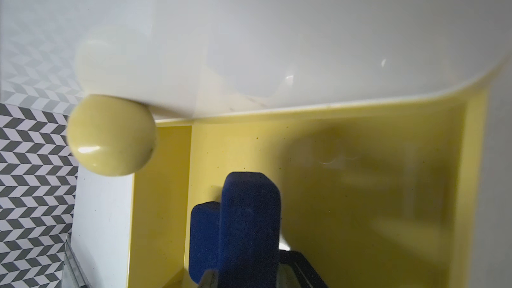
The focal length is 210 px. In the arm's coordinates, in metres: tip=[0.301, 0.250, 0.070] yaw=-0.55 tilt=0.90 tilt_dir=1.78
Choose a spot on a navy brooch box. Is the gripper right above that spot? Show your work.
Navy brooch box: at (251, 244)
Spot straight below the gripper: (291, 249)
Gap right in the image ≈ 0.016 m, ignoring height (the point only appears left of the landing spot because of the viewpoint)
Gap up in the image ≈ 0.017 m
Image right, in the arm's axes = (cos(yaw), sin(yaw)) = (cos(-0.55), sin(-0.55)) = (0.853, -0.523)
Image up, in the arm's axes = (-sin(yaw), cos(yaw)) = (0.523, 0.853)
Move = gap right × image right + gap up × image up = 0.016 × (0.853, -0.523) + 0.017 × (0.523, 0.853) = (0.023, 0.006) m
New position = tip + move = (0.301, 0.250) + (0.023, 0.006) = (0.324, 0.256) m
Distance to move = √(0.023² + 0.006²) = 0.024 m
Lined up (within 0.02 m)? 0.024 ≥ 0.02, so no
